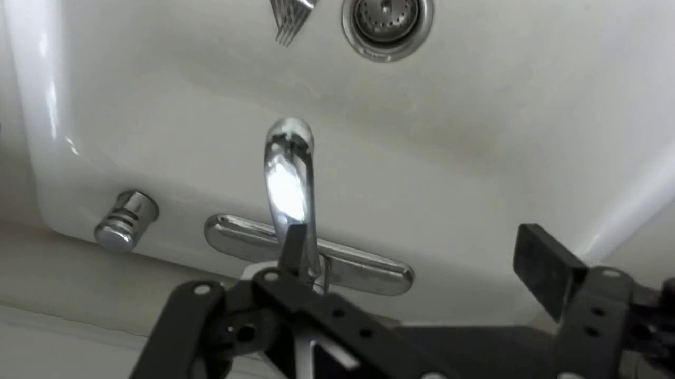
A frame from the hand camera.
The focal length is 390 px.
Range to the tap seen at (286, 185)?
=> The depth is 22.6 cm.
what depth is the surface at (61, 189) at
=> I'd estimate 43.0 cm.
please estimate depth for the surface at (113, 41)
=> 40.4 cm.
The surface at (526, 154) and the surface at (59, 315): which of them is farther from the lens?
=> The surface at (526, 154) is farther.
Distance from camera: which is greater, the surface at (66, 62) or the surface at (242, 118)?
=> Looks like the surface at (242, 118).
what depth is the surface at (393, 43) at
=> Its depth is about 51.9 cm.
